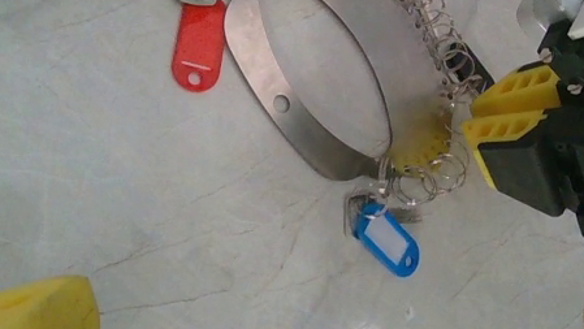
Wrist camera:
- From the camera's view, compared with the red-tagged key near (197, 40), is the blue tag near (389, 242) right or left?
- Right
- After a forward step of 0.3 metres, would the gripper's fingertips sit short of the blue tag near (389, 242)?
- No
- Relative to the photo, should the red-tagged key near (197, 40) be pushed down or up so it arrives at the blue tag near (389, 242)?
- Down
